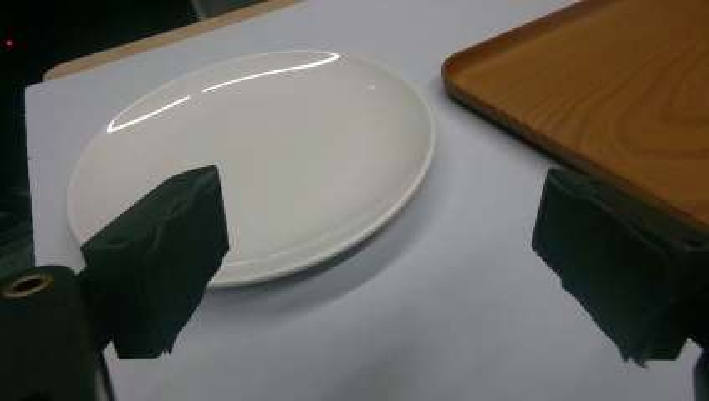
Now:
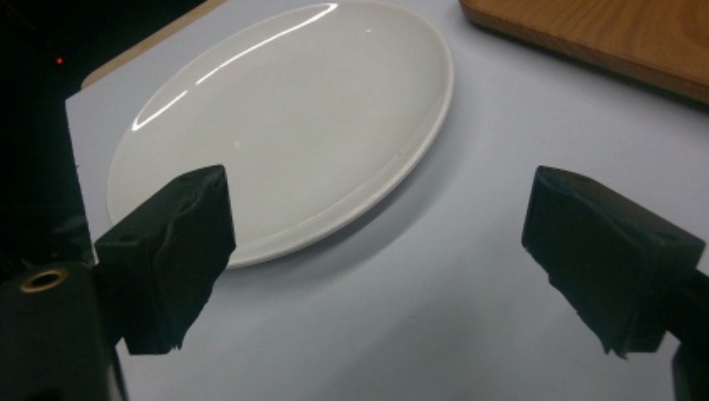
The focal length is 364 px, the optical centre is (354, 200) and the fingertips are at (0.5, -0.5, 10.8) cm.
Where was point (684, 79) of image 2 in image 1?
[620, 177]
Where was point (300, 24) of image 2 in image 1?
[298, 66]
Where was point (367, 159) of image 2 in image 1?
[348, 201]
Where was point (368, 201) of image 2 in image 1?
[349, 241]
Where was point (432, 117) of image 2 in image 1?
[413, 173]
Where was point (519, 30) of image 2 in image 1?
[491, 111]
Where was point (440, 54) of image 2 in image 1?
[425, 119]
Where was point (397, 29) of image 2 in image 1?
[388, 89]
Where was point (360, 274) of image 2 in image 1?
[331, 310]
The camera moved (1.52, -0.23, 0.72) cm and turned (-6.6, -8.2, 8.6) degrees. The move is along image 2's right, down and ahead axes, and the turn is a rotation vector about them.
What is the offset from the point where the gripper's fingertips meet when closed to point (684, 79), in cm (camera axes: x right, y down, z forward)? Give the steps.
Match in image 1: (620, 177)
Lens distortion: small
Without the rotation = (620, 177) rotated by (6.6, 8.2, -8.6) degrees = (706, 78)
Shift in x = 706 - 684 = 22 px
Pixels from centre = 706 - 354 = 352 px
Depth = (focal length * move right - pixels from centre * move ahead) / shift = (364 * 1.52 - 352 * 0.72) / 22 = (553.28 - 253.44) / 22 = 299.84 / 22 = 13.6 cm
Right of the camera = (x - centre x) * depth / focal length = (684 - 354) * 13.6 / 364 = 12.3 cm
Down from the camera = (y - centre y) * depth / focal length = (79 - 200) * 13.6 / 364 = -4.5 cm
From the fingertips = (right, down, depth) - fingertips = (12.3, -4.5, 13.6) - (0.5, -0.5, 10.8) = (11.8, -4.0, 2.8) cm
If I closed now, would that point be between the fingertips? no
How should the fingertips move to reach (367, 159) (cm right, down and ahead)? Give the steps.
Match in image 1: (348, 201)
Lens distortion: small
Without the rotation = (348, 201) rotated by (6.6, 8.2, -8.6) degrees = (397, 156)
Shift in x = 397 - 367 = 30 px
Pixels from centre = 397 - 354 = 43 px
Depth = (focal length * move right - pixels from centre * move ahead) / shift = (364 * 1.52 - 43 * 0.72) / 30 = (553.28 - 30.96) / 30 = 522.32 / 30 = 17.4 cm
Right of the camera = (x - centre x) * depth / focal length = (367 - 354) * 17.4 / 364 = 0.6 cm
Down from the camera = (y - centre y) * depth / focal length = (159 - 200) * 17.4 / 364 = -2.0 cm
From the fingertips = (right, down, depth) - fingertips = (0.6, -2.0, 17.4) - (0.5, -0.5, 10.8) = (0.1, -1.5, 6.6) cm
If I closed now, would that point be between the fingertips? no
